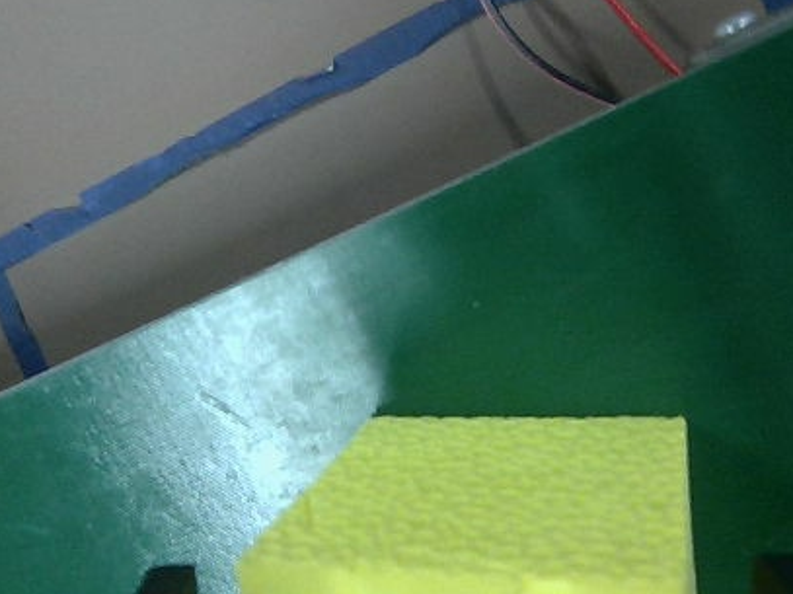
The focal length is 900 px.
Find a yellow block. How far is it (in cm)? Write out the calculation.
Pixel: (478, 569)
Opposite edges: (238, 569), (692, 569)
Size in pixels = 692 - 238 = 454 px
Real size ~ 6.2 cm
Depth = focal length * real size / size in pixels = 900 * 6.2 / 454 = 12.3 cm
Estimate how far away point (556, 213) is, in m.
0.162
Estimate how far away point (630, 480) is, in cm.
14.0
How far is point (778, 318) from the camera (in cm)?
15.4
